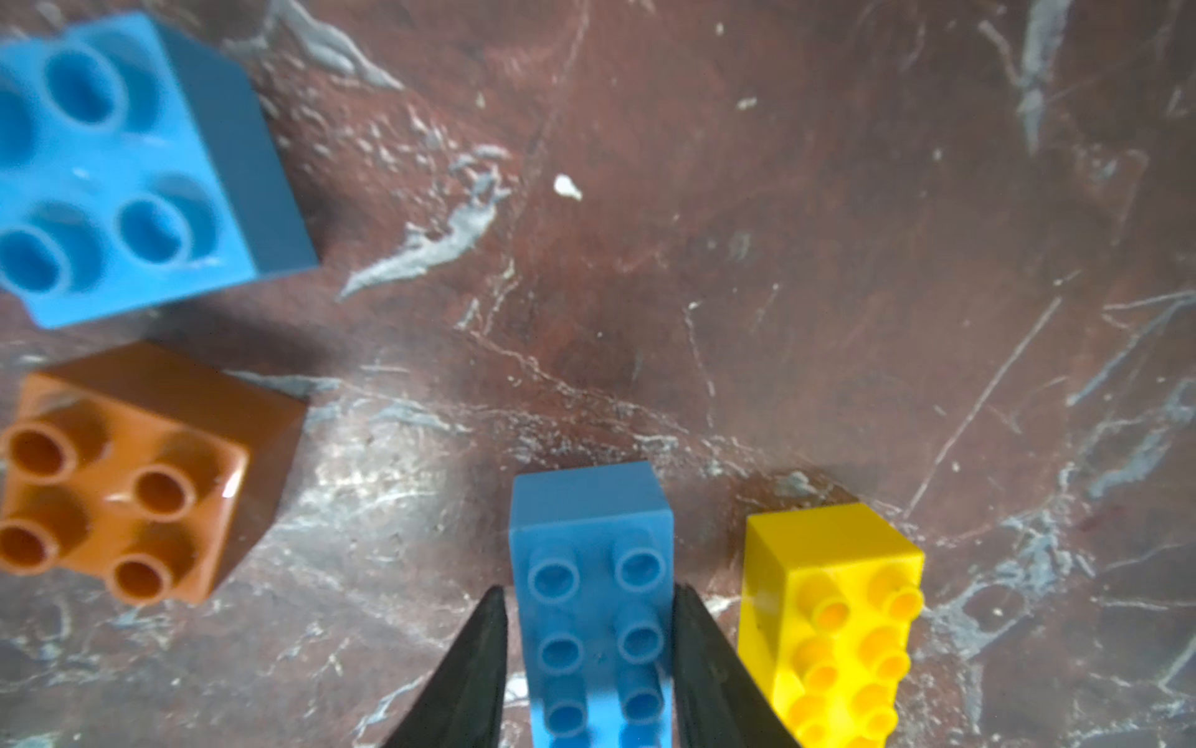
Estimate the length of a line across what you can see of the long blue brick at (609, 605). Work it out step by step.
Real span ≈ 3.1 cm
Edge pixels: (518, 605), (671, 605)
Span in pixels = 671 - 518 = 153 px
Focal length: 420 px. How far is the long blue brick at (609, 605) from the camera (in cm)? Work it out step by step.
Depth = focal length × real span / span in pixels = 420 × 3.1 / 153 = 8.5 cm
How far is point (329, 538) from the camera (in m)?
0.096
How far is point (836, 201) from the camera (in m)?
0.088
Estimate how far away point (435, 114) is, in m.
0.076
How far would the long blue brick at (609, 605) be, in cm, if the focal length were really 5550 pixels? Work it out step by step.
Depth = focal length × real span / span in pixels = 5550 × 3.1 / 153 = 112.5 cm
